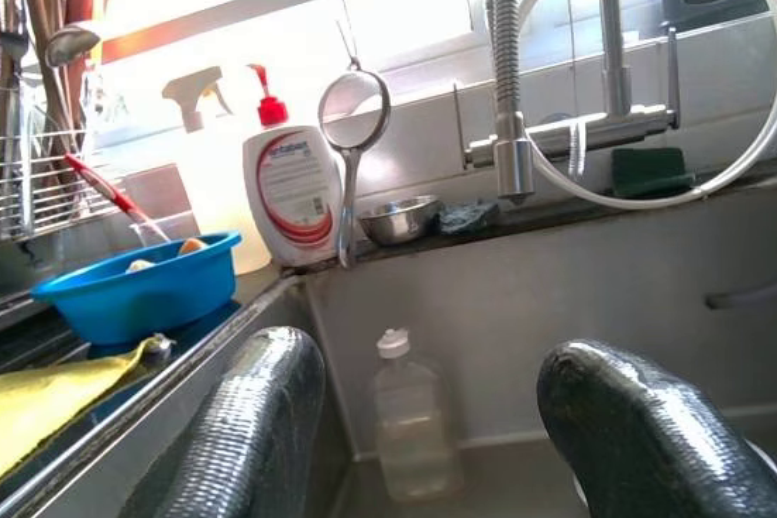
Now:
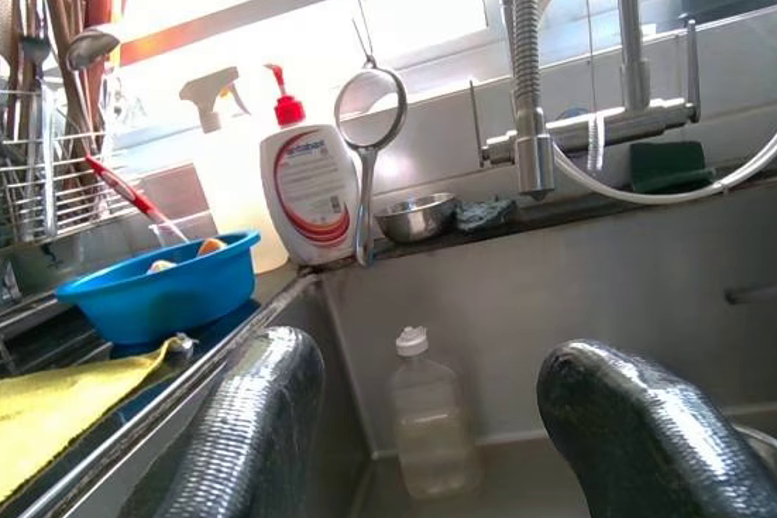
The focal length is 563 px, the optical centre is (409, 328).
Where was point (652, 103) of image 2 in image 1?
[633, 109]
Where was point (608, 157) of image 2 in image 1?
[590, 162]
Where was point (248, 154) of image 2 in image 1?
[231, 154]
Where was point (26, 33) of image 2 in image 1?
[4, 28]
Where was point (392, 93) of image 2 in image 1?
[376, 95]
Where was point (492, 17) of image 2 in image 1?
[478, 21]
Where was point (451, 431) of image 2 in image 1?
[433, 433]
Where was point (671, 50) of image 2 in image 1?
[653, 57]
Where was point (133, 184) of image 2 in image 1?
[114, 182]
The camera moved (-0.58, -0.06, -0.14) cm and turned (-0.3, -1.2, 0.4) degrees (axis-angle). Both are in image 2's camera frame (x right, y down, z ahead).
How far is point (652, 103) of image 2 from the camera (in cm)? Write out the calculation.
Match in image 1: (633, 109)
Lens distortion: small
Corrected for the turn = (633, 109) rotated by (0.3, 1.2, -0.4) degrees = (646, 102)
Disparity in x = 646 − 652 = -6 px, too small to triangulate
Depth ≈ 48.6 cm
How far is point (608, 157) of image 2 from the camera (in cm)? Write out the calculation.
Match in image 1: (590, 162)
Lens distortion: small
Corrected for the turn = (590, 162) rotated by (0.3, 1.2, -0.4) degrees = (602, 156)
Disparity in x = 602 − 608 = -6 px, too small to triangulate
Depth ≈ 51.9 cm
